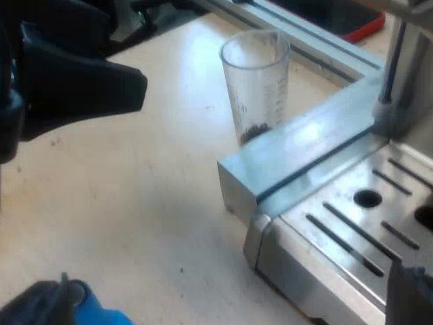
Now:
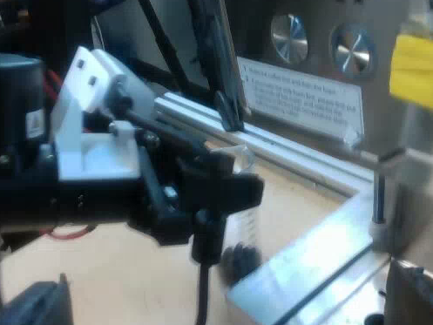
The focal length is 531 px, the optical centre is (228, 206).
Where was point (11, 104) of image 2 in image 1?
out of view
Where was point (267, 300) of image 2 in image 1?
[260, 168]
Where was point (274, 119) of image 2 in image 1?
out of view
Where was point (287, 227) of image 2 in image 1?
[286, 108]
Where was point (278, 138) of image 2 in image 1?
[288, 14]
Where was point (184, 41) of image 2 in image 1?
out of view
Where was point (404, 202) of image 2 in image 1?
[415, 80]
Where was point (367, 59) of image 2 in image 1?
out of view
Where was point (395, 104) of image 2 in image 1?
out of view
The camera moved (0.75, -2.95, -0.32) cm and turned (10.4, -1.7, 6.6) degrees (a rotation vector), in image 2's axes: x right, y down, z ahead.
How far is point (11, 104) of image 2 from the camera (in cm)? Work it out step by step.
Same point in image 1: out of view, so can't triangulate
Estimated depth ≈ 31.5 cm
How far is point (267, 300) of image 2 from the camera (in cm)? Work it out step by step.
Same point in image 1: (260, 168)
Lens distortion: small
Corrected for the turn = (260, 168) rotated by (-10.4, 1.7, -6.6) degrees = (277, 260)
Parallax in y = 260 − 300 = -40 px
Pixels from centre = 260 − 206 = 54 px
Depth = (focal length × move down − pixels from centre × move ahead) / parallax = (531 × (-2.95) − 54 × (-0.32)) / (-40) = (-1566.45 − (-17.28)) / (-40) = -1549.17 / (-40) = 38.7 cm
